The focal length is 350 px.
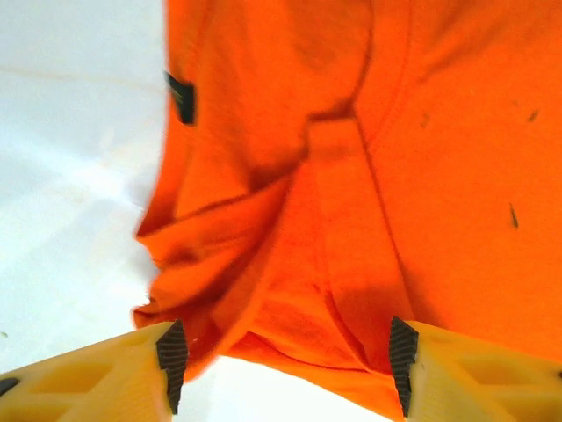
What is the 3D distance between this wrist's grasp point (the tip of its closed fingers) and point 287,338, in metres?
0.12

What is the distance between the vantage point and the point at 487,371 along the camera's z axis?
2.80 inches

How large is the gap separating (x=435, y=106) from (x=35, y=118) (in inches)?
7.81

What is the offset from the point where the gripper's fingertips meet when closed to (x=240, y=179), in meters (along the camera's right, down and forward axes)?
(-0.022, -0.050, 0.079)

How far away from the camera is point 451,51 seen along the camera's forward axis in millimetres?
138

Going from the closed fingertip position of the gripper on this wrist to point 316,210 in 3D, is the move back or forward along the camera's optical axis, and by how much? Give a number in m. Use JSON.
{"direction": "forward", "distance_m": 0.083}

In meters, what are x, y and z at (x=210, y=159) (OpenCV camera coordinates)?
(-0.034, -0.025, 0.167)

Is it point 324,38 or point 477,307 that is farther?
point 477,307

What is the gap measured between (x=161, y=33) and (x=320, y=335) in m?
0.18

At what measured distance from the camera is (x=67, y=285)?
230 mm

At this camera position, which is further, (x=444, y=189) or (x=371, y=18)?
(x=444, y=189)

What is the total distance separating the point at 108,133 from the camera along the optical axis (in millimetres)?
177

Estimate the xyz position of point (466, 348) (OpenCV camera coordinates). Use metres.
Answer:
(0.039, 0.029, 0.072)

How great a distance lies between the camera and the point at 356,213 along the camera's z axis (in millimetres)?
175

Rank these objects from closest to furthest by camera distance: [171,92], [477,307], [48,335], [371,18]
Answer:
[371,18]
[171,92]
[477,307]
[48,335]

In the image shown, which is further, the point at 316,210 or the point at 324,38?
the point at 316,210

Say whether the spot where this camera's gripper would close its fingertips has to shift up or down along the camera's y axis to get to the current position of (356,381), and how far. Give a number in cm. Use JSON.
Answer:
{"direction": "down", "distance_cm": 7.1}

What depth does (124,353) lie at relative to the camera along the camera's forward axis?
73 mm

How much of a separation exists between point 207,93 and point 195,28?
27 mm

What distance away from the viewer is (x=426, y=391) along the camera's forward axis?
71 mm

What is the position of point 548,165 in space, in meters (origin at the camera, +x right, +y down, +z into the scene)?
(0.120, -0.020, 0.154)

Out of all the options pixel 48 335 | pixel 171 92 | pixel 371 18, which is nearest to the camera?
pixel 371 18

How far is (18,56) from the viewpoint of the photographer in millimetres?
167

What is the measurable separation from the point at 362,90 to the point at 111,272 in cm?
18.4

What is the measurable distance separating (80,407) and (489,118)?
169 millimetres

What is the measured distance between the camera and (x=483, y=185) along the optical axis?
0.16 m

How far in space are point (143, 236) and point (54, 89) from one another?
0.282 ft
